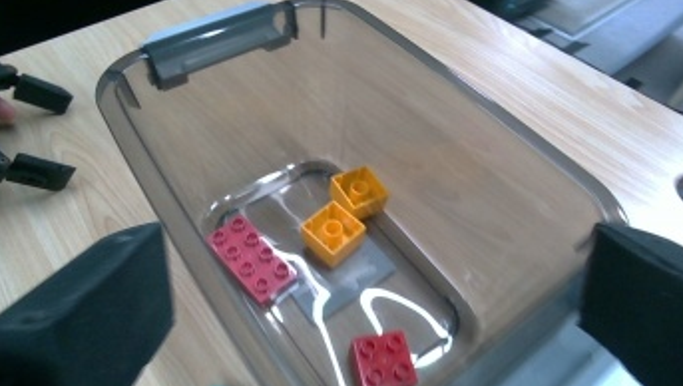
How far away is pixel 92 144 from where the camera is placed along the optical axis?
0.371 meters

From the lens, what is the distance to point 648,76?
1.501m

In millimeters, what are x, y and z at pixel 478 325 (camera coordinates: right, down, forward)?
(90, 86, 279)

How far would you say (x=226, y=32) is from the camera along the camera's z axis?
0.265 m

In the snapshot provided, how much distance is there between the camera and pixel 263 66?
29.1 cm

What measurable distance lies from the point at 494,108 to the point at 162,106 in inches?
7.41

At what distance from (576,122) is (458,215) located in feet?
0.713

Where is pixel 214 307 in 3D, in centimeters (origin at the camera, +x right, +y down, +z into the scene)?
(-4.4, 4.0, 14.9)

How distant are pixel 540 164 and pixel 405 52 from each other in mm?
99

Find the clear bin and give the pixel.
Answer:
[218, 36]

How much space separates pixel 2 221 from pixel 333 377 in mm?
272

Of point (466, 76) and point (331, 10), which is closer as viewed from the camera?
point (331, 10)

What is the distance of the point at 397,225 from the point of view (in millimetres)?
323

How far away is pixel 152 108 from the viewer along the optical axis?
25.3 centimetres

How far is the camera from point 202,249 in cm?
16.3

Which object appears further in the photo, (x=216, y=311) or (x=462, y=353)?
(x=462, y=353)

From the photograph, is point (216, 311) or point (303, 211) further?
point (303, 211)

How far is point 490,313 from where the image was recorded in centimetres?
28.0
